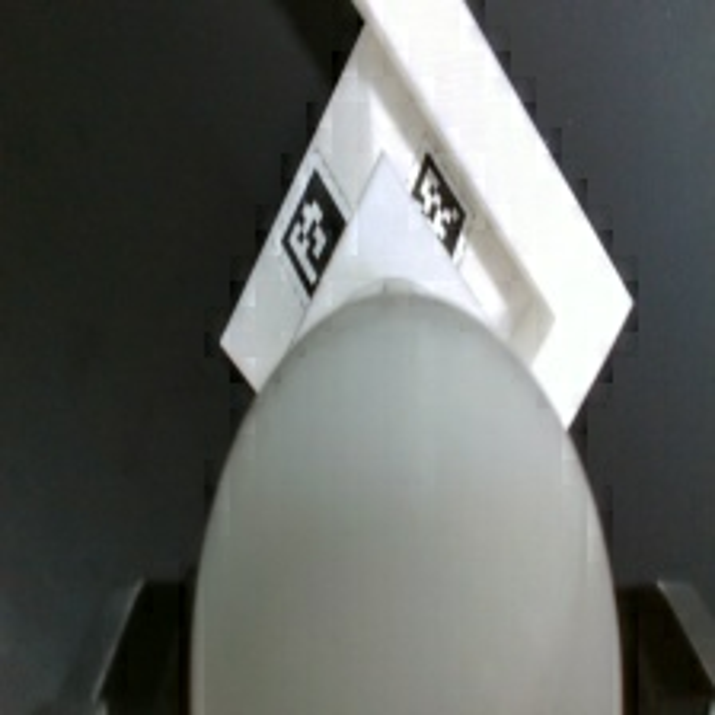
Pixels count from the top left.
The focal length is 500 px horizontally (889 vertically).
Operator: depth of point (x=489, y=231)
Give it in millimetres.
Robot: 189 millimetres
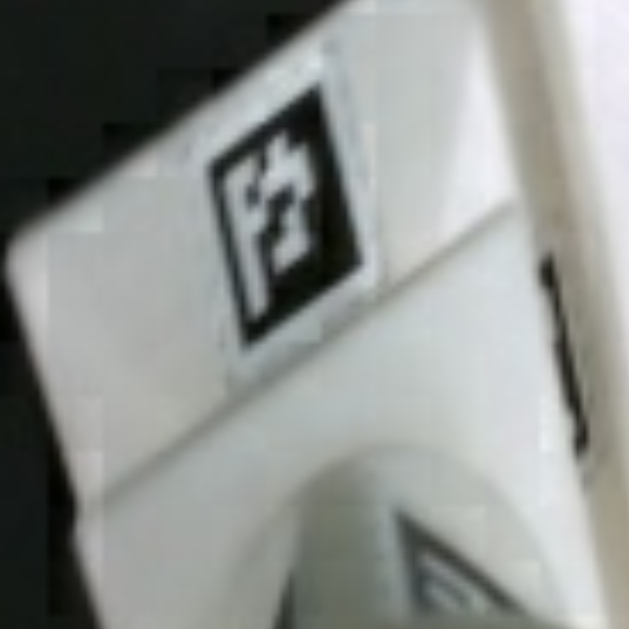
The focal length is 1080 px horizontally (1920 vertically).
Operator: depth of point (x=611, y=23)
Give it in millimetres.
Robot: 154 millimetres
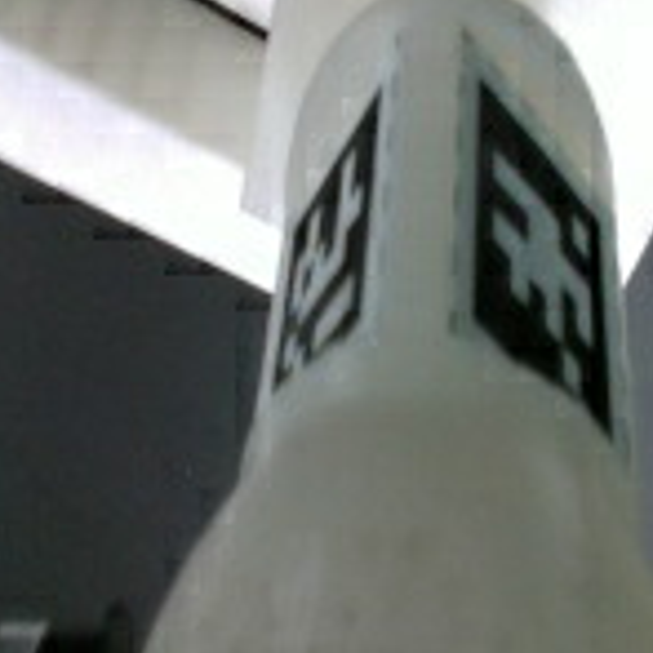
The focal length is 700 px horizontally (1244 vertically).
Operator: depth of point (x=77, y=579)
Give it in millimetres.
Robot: 295 millimetres
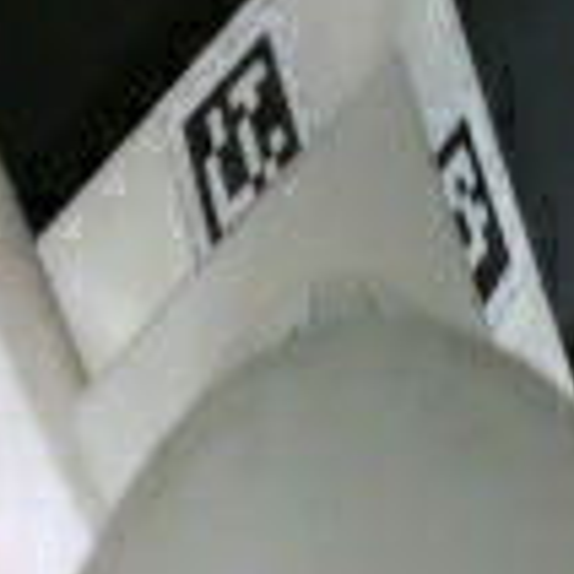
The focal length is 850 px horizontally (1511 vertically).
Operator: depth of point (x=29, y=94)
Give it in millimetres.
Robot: 182 millimetres
